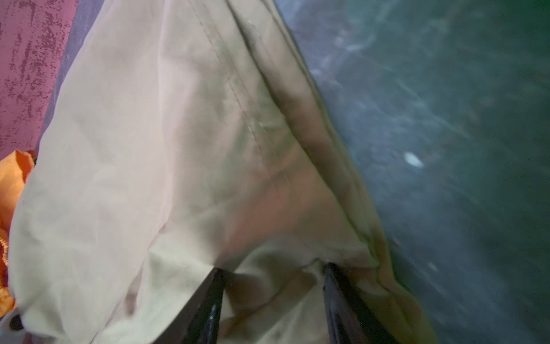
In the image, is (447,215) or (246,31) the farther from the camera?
(246,31)

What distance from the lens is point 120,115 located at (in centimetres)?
17.0

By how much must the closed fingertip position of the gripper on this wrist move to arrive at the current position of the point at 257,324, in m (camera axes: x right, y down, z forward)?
(-0.006, 0.023, 0.003)

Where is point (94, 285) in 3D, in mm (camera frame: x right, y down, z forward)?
(-182, 115, 199)

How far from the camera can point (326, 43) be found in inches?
3.83

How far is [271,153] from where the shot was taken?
95 mm

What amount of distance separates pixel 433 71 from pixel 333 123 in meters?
0.04

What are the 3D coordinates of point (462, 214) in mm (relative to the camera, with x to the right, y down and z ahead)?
(70, 16, 71)

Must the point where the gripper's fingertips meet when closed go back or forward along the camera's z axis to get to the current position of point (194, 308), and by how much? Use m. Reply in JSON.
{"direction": "back", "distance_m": 0.026}

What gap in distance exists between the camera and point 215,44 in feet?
0.35

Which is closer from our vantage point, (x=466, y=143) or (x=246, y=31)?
(x=466, y=143)

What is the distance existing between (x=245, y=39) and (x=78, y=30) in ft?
1.23

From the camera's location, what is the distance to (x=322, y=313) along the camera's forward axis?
0.09 metres

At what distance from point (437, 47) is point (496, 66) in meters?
0.02

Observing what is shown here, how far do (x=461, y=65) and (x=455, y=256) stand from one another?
0.217 feet

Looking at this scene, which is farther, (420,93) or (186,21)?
(186,21)

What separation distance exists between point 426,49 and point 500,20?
0.02 m

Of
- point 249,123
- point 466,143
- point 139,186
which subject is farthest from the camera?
point 139,186

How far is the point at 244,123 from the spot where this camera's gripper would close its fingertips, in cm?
7.3

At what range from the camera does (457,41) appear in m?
0.07

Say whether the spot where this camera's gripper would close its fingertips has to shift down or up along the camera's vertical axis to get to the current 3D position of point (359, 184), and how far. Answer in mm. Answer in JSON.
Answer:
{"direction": "up", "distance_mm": 43}

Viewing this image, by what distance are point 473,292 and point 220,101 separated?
12.9 centimetres

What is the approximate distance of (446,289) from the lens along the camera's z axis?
73 millimetres

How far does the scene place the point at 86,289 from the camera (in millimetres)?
207

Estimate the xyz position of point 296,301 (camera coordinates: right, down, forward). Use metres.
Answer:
(0.012, 0.060, 0.092)

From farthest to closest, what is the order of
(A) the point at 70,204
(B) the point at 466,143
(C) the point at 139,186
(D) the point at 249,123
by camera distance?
(A) the point at 70,204, (C) the point at 139,186, (D) the point at 249,123, (B) the point at 466,143

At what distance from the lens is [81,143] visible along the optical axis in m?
0.20
